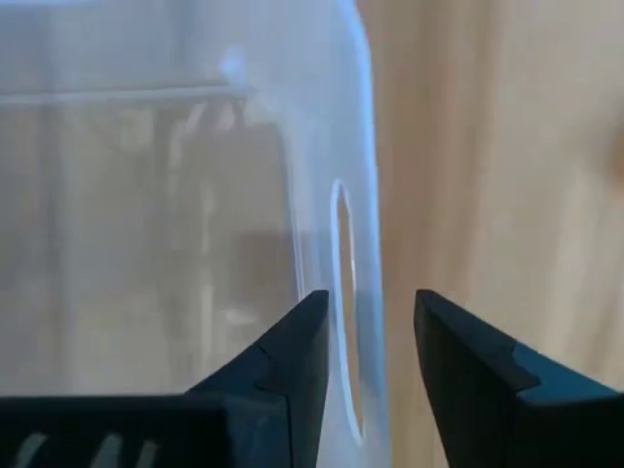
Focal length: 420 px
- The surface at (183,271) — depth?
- 14.9 cm
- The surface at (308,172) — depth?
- 15.0 cm
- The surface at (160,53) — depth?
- 14.2 cm
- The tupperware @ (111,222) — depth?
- 14.5 cm
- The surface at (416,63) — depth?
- 14.9 cm
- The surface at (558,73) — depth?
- 15.4 cm
